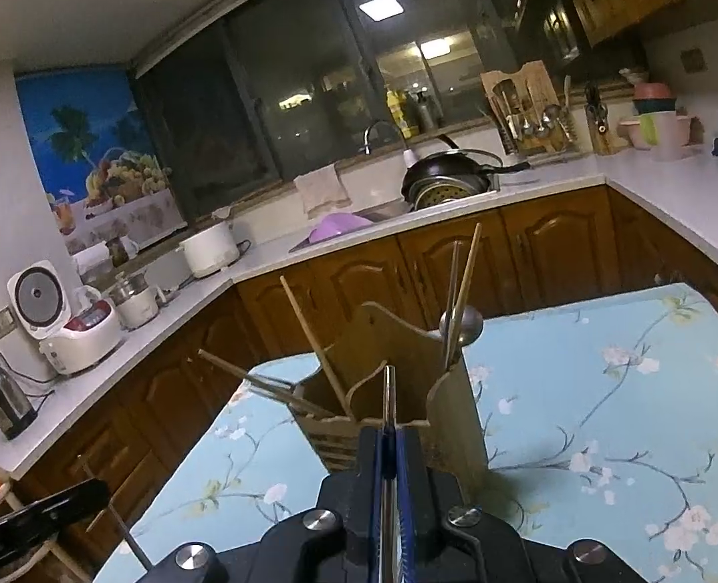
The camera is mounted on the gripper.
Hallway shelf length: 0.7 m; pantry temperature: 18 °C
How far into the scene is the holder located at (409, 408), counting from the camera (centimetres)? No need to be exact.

36 cm

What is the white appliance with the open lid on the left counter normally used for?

Cooking rice

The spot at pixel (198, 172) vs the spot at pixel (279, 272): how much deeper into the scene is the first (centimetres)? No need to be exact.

73 cm

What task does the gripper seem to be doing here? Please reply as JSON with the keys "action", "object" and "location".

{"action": "placing or removing", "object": "thin utensil", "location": "wooden holder on the table"}

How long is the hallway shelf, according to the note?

0.7 m

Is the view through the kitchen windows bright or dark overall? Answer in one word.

Dark

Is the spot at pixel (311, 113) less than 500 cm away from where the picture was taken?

yes

